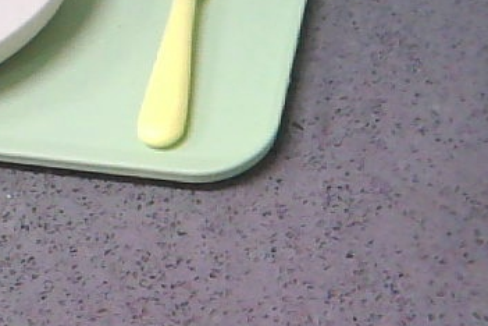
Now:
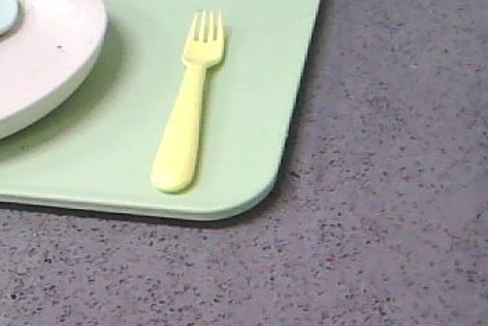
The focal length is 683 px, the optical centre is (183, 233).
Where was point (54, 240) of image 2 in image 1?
[31, 202]
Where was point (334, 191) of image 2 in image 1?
[341, 146]
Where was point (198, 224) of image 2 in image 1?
[190, 186]
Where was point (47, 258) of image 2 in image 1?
[24, 224]
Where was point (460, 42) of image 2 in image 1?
out of view
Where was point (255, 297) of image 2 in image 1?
[254, 272]
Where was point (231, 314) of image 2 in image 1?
[229, 291]
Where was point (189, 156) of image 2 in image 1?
[180, 104]
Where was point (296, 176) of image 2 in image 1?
[299, 127]
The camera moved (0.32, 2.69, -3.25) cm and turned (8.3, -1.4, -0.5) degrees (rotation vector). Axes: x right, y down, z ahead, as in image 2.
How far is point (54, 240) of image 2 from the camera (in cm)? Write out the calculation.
Match in image 1: (31, 202)
Lens distortion: small
Without the rotation = (31, 202) rotated by (-8.3, 1.4, 0.5) degrees = (48, 300)
Shift in y = 300 - 240 = 60 px
Pixels from centre = 300 - 233 = 67 px
Depth = (focal length × move down - pixels from centre × move ahead) / shift = (683 × 2.69 - 67 × (-3.25)) / 60 = (1837.27 - (-217.75)) / 60 = 2055.02 / 60 = 34.3 cm
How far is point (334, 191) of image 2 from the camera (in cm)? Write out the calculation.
Match in image 1: (341, 146)
Lens distortion: small
Without the rotation = (341, 146) rotated by (-8.3, 1.4, 0.5) degrees = (358, 247)
Shift in y = 247 - 191 = 56 px
Pixels from centre = 247 - 233 = 14 px
Depth = (focal length × move down - pixels from centre × move ahead) / shift = (683 × 2.69 - 14 × (-3.25)) / 56 = (1837.27 - (-45.5)) / 56 = 1882.77 / 56 = 33.6 cm
